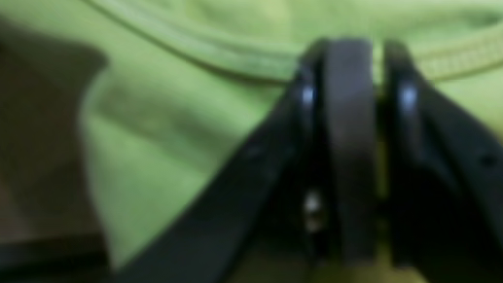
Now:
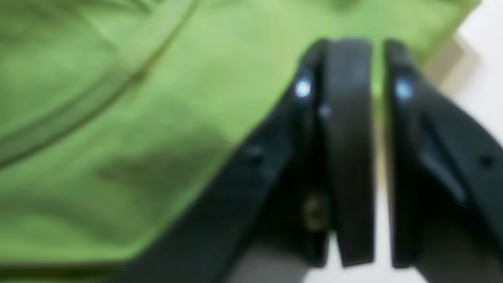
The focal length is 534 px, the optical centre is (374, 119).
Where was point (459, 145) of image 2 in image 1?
on the gripper
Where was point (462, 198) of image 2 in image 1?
on the gripper
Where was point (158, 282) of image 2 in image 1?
on the gripper
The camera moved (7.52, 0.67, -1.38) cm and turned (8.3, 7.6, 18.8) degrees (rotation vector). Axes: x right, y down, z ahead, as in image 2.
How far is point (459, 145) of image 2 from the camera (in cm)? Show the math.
Same point in image 1: it moves with the camera, so can't triangulate
Depth by eye ≈ 8.4 cm
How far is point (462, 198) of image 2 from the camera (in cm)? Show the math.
Same point in image 1: it moves with the camera, so can't triangulate
Depth by eye ≈ 7.6 cm
